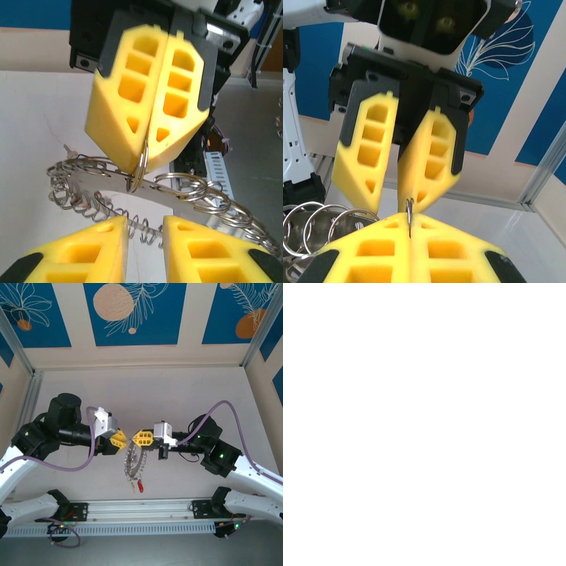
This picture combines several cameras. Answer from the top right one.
> If you stretched a string from pixel <453, 169> straight to pixel <495, 56>, how long would it be? In cm, please.
62.4 cm
> Please determine how far apart pixel <350, 167> and pixel <411, 78> are. In cm, please.
6.6 cm
> how far away is pixel <477, 70> from pixel <417, 37>
In cm, please.
58.8 cm
> Identify the one closer to the camera: pixel <411, 78> or pixel <495, 56>.
pixel <411, 78>
